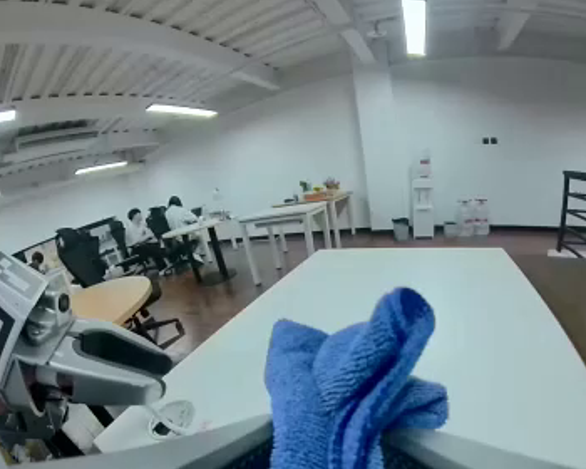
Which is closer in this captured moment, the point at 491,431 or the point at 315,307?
the point at 491,431

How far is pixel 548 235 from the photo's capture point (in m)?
2.498

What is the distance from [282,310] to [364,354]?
0.432 meters

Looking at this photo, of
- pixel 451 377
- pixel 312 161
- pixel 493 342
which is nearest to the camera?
pixel 451 377

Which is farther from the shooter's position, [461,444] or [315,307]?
[315,307]

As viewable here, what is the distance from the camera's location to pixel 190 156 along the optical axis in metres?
5.047

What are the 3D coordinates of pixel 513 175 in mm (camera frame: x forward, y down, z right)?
(2684, -956, 2871)

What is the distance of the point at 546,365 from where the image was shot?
0.187 m

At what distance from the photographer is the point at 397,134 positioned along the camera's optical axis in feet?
10.825

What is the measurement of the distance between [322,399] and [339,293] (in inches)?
17.91

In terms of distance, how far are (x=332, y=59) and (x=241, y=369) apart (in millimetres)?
4394

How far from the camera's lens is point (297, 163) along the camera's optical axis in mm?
4166

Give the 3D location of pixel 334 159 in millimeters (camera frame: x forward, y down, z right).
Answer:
(3902, -1163, 610)

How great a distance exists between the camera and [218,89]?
4.184 meters

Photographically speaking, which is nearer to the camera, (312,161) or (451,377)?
(451,377)

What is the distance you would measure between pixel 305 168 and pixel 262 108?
1300 millimetres

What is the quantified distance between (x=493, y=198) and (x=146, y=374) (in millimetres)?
3989

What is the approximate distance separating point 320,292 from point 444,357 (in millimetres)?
308

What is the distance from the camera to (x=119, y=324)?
68.1 centimetres

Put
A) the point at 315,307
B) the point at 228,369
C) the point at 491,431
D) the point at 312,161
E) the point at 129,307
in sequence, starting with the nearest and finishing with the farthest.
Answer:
the point at 491,431
the point at 228,369
the point at 315,307
the point at 129,307
the point at 312,161

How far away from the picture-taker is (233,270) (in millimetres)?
3576

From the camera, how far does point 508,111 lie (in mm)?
2550

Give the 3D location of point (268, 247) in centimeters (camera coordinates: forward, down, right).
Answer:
(444.0, 21.2, -42.5)
